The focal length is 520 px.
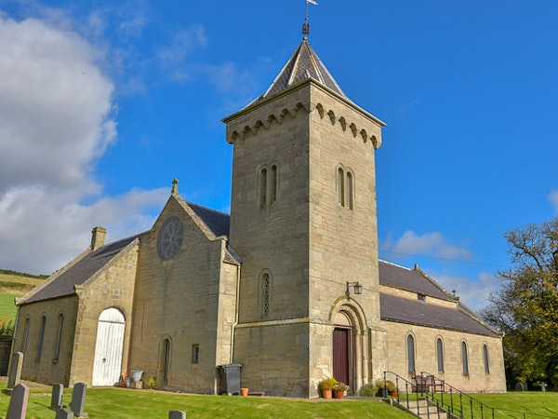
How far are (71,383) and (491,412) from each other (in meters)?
20.8

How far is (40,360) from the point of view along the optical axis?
31.0m

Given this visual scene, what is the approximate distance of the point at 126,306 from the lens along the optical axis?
29781mm

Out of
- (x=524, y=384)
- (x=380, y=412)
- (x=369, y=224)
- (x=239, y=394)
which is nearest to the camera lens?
(x=380, y=412)

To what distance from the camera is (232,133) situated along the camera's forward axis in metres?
28.4

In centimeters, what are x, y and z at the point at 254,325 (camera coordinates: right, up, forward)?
(-112, -525, 2355)

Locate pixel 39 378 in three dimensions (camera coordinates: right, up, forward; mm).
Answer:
(-13923, -9814, 30188)

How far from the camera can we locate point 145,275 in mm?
29922

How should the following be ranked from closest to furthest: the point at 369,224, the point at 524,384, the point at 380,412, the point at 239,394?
1. the point at 380,412
2. the point at 239,394
3. the point at 369,224
4. the point at 524,384

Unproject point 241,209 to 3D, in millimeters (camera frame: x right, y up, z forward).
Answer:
(-1931, 24, 26625)

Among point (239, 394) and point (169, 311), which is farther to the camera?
point (169, 311)

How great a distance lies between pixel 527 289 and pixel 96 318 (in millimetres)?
31543

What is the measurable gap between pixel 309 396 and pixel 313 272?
5054 mm

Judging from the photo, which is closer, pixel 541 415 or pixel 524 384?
pixel 541 415

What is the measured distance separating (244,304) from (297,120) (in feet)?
30.2

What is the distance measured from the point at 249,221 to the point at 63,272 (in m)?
18.9

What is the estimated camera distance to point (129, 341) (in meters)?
29.2

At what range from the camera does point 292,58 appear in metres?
30.1

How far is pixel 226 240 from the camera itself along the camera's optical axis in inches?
1036

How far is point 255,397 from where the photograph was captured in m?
20.7

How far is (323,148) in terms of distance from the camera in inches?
986

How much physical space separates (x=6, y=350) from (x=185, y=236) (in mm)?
19370

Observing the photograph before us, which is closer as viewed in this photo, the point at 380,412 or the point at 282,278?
the point at 380,412
